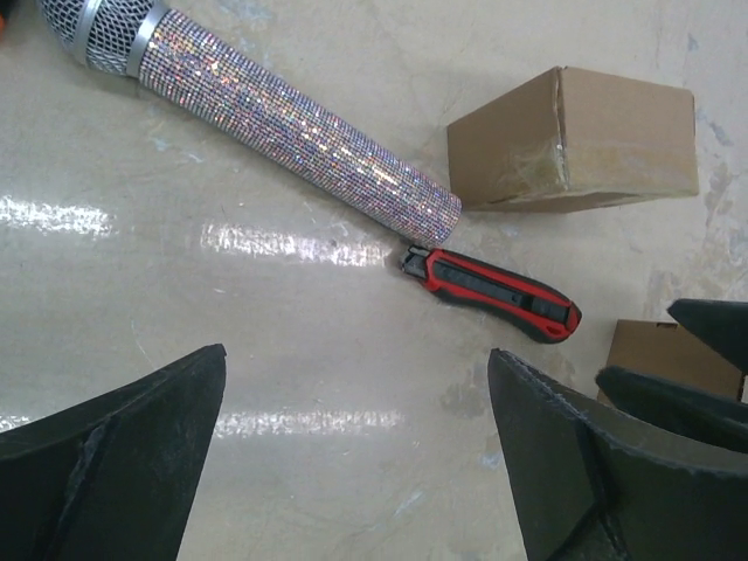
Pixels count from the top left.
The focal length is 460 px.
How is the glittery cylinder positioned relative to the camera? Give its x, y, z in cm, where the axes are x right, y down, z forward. (-9.0, -10.2, 21.0)
